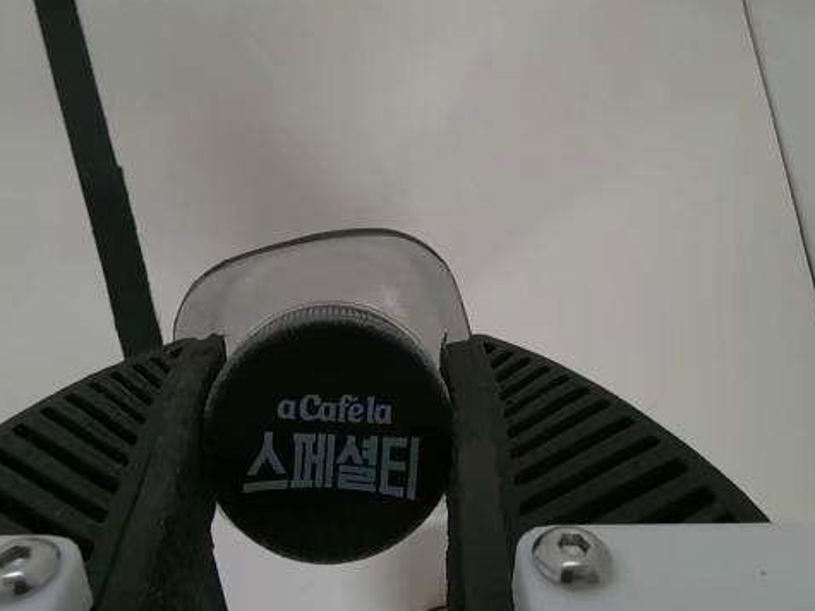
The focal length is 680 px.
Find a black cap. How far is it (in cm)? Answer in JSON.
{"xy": [326, 440], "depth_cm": 9.8}
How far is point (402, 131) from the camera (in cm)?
30.9
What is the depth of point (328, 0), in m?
0.308
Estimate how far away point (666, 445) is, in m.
0.084
